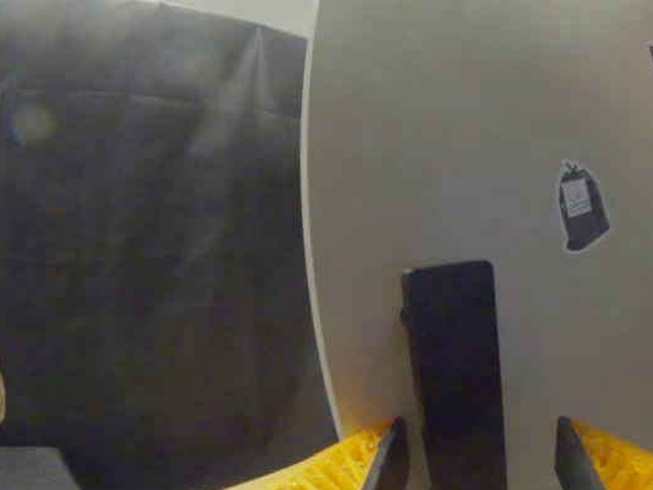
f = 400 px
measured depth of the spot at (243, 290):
93 centimeters
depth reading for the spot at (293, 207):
101 centimeters
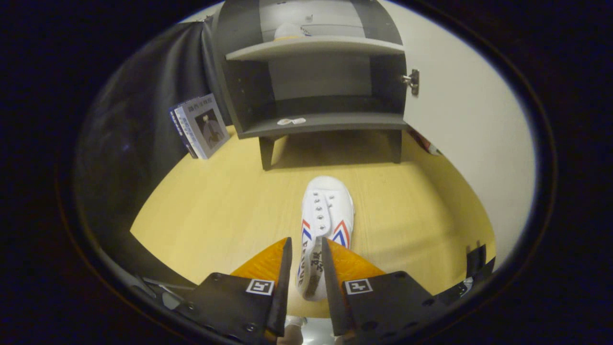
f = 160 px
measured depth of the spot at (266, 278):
8 centimeters
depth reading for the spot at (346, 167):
35 centimeters
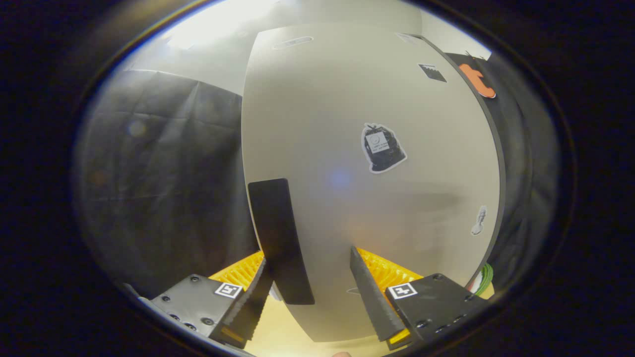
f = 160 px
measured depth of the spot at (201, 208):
56 centimeters
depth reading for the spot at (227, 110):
70 centimeters
